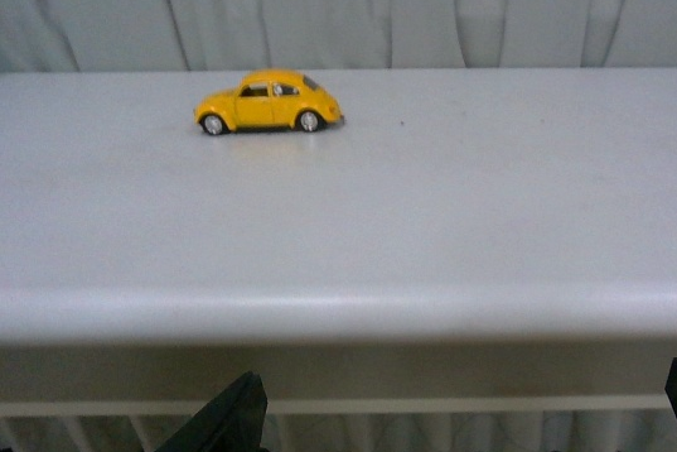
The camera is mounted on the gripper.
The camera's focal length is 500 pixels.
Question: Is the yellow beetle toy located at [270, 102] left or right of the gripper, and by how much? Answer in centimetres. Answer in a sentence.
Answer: Compared with the fingertips, the yellow beetle toy located at [270, 102] sits off to the side by 12.0 centimeters to the left.

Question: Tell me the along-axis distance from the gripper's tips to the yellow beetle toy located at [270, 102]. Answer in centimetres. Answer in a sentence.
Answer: Depth-wise, along the approach, the yellow beetle toy located at [270, 102] lies in front of the fingers by 35.0 centimeters.

